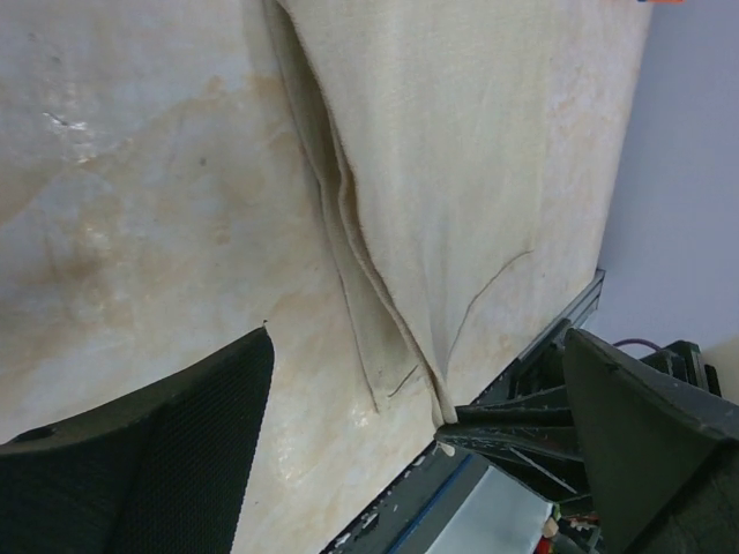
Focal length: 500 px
I'd like the distance from the camera to point x=609, y=161. Tell me briefly.
=> 0.662 m from the camera.
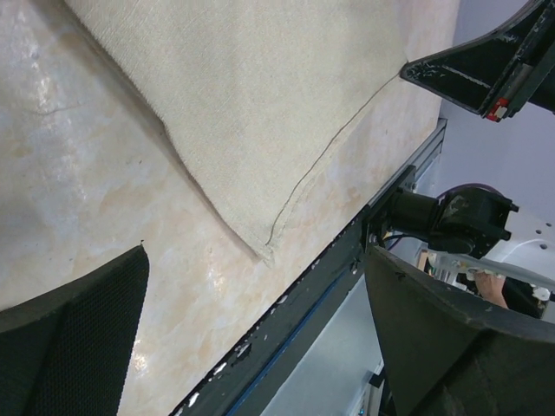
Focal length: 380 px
I'd like the distance from the camera to point x=328, y=234. Tell me briefly.
=> 0.425 m from the camera.
